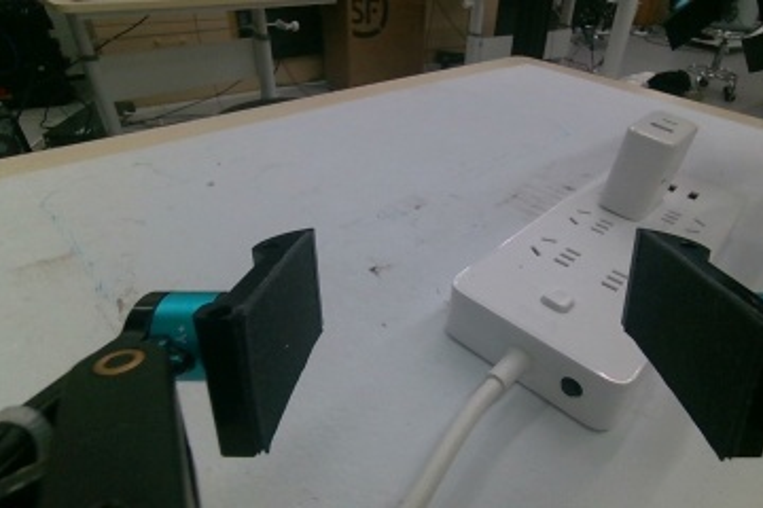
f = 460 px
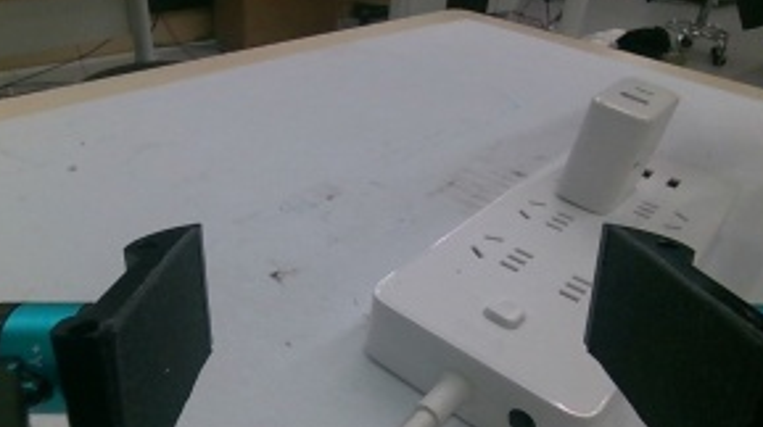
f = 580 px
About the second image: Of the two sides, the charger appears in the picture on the right.
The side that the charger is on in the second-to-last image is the right.
